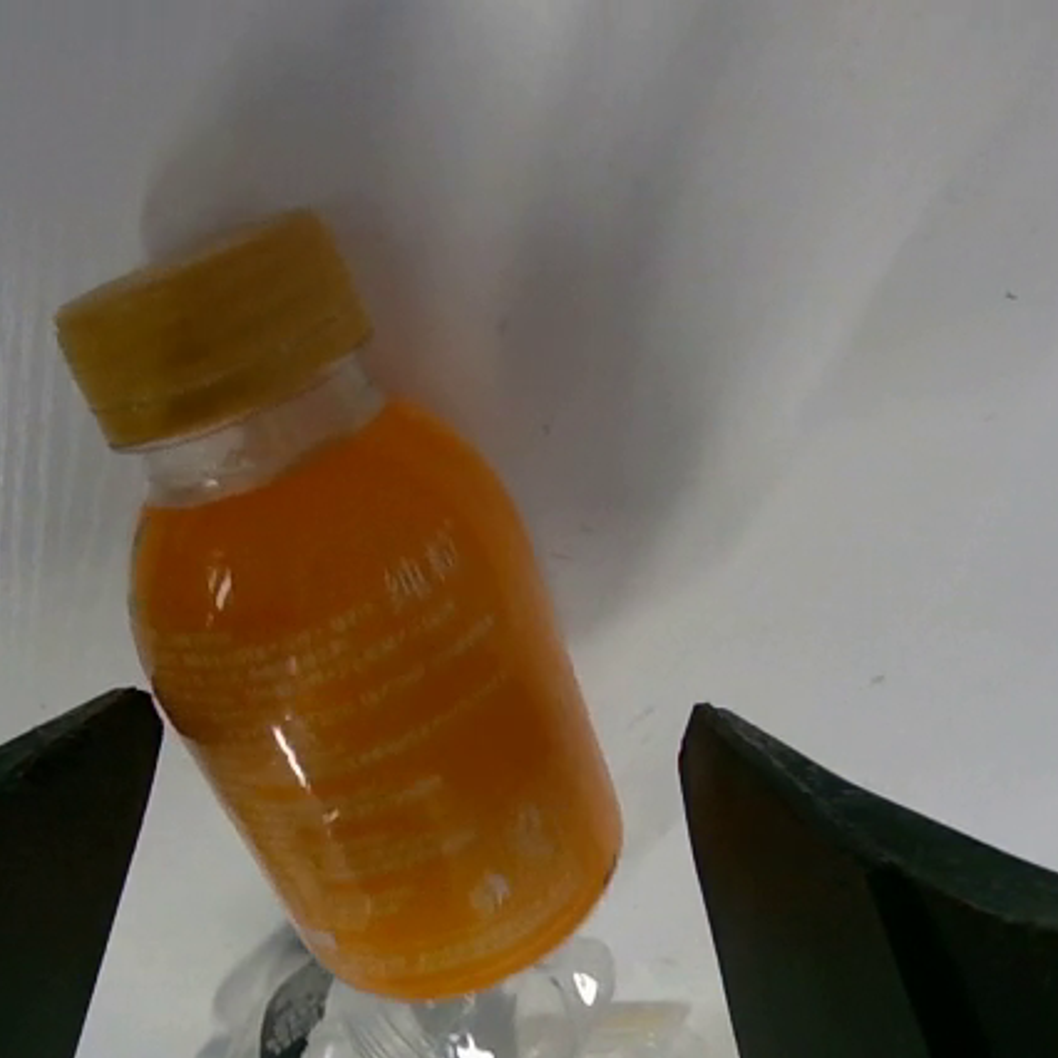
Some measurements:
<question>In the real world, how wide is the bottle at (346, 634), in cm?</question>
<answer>Approx. 5.8 cm.</answer>
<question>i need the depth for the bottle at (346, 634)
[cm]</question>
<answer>Approx. 12.7 cm.</answer>
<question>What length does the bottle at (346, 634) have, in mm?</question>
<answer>Approx. 112 mm.</answer>
